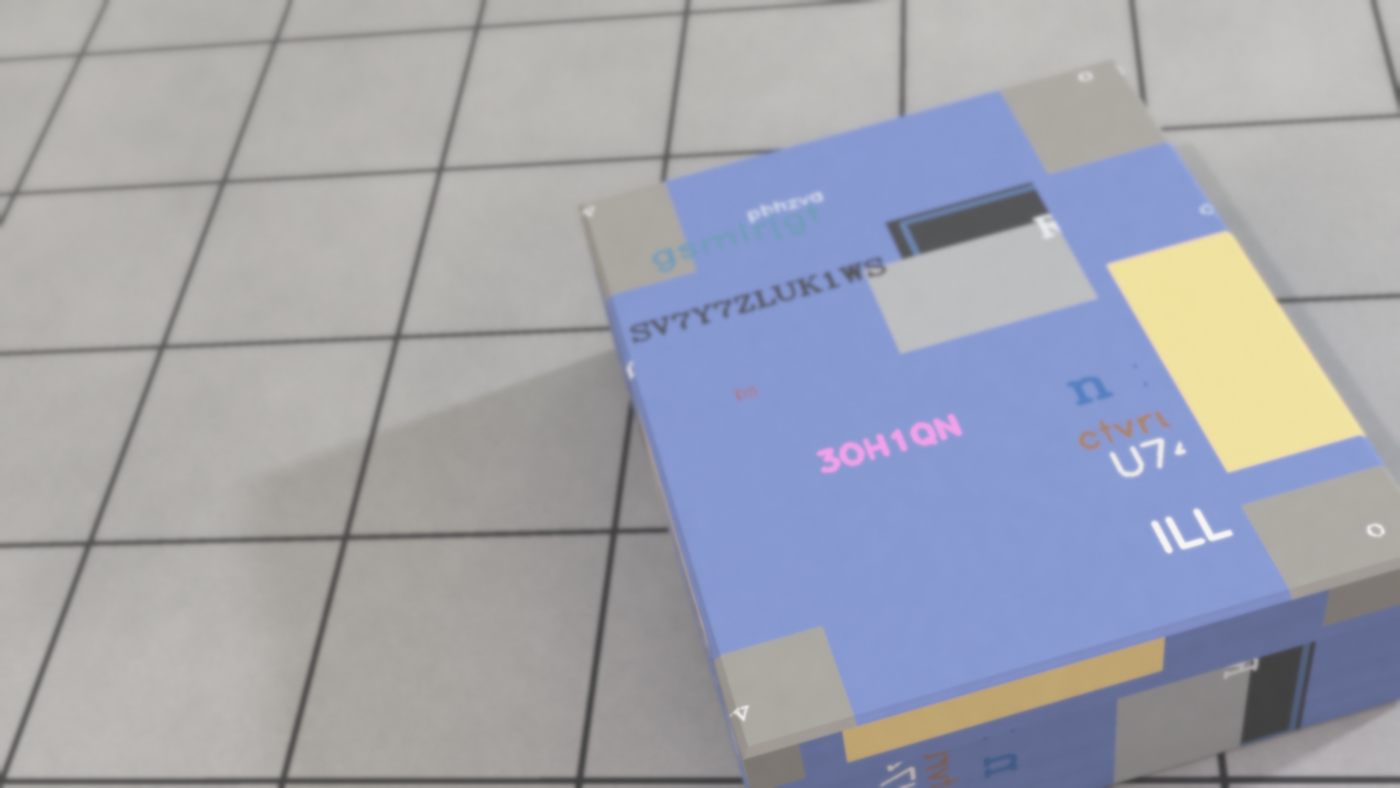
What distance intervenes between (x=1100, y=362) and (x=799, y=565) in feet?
0.141

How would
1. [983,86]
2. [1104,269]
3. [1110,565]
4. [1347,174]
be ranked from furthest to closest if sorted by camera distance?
[983,86]
[1347,174]
[1104,269]
[1110,565]

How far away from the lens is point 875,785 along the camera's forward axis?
0.630 ft

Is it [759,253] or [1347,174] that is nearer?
[759,253]

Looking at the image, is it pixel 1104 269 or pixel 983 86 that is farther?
pixel 983 86

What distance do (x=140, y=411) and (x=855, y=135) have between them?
4.33 inches

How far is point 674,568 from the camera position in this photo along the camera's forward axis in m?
0.234

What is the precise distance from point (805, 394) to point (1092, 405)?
32 mm

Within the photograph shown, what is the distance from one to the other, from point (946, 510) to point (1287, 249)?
85 mm

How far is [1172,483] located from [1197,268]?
0.032 meters

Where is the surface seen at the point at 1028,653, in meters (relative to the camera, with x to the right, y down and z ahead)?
(0.033, 0.026, 0.185)

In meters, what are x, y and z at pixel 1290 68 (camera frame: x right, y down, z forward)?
(0.089, -0.049, 0.279)

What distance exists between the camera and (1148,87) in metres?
0.281

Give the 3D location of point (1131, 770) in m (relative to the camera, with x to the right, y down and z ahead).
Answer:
(0.047, 0.041, 0.203)

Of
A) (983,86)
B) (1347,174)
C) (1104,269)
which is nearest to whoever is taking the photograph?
(1104,269)

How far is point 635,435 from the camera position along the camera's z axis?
0.249 metres

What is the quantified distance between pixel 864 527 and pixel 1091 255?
0.156 feet

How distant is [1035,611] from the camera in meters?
0.188

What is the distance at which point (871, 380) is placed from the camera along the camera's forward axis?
212 mm

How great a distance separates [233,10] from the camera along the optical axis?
33.0 cm

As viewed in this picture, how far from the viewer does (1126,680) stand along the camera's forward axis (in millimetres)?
189

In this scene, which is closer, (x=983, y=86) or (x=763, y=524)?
(x=763, y=524)

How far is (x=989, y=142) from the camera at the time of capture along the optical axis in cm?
23.6
